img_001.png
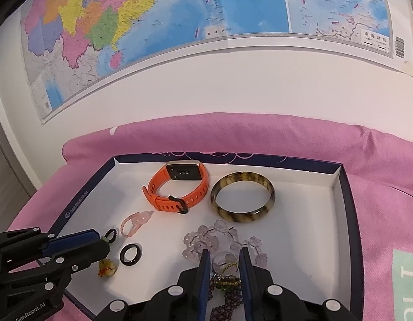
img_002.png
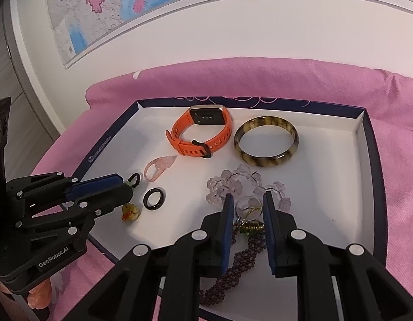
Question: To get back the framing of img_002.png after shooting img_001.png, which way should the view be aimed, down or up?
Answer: down

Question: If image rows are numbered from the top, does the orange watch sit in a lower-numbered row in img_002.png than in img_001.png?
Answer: yes

